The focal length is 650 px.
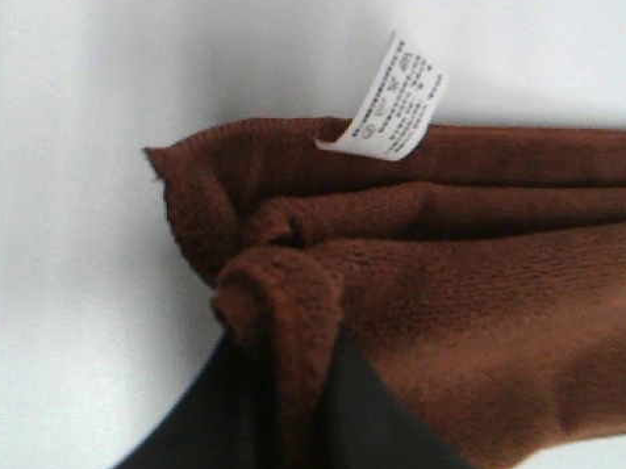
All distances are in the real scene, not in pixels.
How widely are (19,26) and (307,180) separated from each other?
9.5 centimetres

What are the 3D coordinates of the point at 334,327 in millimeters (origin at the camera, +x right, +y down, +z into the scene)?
(3, 15, 107)

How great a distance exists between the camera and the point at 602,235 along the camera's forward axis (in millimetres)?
194

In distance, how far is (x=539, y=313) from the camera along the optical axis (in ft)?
0.594

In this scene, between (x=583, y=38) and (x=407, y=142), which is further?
(x=583, y=38)

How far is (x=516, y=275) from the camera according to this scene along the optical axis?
0.179 metres

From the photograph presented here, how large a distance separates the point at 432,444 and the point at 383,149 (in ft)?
0.377

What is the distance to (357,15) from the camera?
0.659 feet

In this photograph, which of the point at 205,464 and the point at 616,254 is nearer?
the point at 205,464

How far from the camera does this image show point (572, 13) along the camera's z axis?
8.48 inches

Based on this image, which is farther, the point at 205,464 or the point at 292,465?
the point at 292,465

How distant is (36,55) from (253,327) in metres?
0.124

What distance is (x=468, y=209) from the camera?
0.617 feet

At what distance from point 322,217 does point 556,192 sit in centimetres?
7.4

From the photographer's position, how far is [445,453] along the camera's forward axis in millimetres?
77

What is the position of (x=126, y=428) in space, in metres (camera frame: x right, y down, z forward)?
(-0.059, 0.061, 0.208)

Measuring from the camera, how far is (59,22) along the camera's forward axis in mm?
184

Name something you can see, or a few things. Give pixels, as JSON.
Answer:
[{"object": "small white tag", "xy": [387, 100]}]
